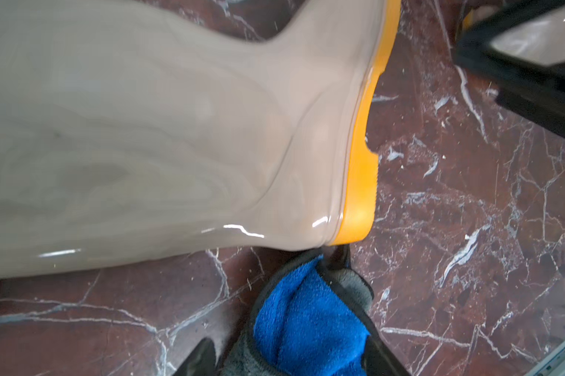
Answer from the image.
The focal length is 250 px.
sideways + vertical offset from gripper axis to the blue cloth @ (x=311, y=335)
right: 1.5 cm, down: 6.2 cm
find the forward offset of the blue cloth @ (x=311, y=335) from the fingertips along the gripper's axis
5.1 cm
